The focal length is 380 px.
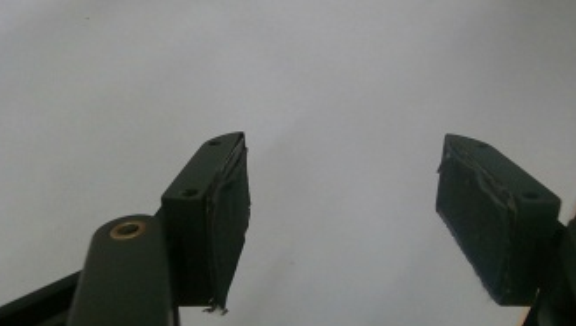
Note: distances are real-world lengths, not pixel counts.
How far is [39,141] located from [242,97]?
98mm

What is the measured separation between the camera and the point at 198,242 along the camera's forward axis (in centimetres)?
7.9

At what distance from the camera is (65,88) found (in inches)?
7.86

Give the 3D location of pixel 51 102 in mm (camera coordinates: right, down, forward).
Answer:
(-116, -30, 196)

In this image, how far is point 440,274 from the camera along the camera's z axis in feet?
0.591

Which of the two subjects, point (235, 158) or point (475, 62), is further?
point (475, 62)

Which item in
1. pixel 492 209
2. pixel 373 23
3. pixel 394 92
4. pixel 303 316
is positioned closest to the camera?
pixel 492 209

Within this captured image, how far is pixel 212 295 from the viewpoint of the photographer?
3.24 inches

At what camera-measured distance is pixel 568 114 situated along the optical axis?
233mm

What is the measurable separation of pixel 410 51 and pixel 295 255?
0.150 metres

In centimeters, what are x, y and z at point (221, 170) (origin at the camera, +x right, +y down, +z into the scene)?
(-1.5, 0.2, 8.9)

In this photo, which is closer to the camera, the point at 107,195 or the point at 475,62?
the point at 107,195

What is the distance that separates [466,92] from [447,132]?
0.117ft

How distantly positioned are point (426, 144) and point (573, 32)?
0.557 ft

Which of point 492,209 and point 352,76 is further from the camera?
point 352,76

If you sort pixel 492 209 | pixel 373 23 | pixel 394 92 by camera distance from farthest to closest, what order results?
pixel 373 23, pixel 394 92, pixel 492 209

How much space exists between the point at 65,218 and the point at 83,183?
0.017m

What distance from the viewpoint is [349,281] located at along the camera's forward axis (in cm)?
17.4

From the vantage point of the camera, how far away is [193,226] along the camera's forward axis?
0.078 m

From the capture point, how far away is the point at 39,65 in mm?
203

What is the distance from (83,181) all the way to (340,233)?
122 mm

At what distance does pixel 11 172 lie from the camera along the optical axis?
7.05 inches

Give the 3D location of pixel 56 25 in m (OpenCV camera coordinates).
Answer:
(-0.124, -0.074, 0.215)
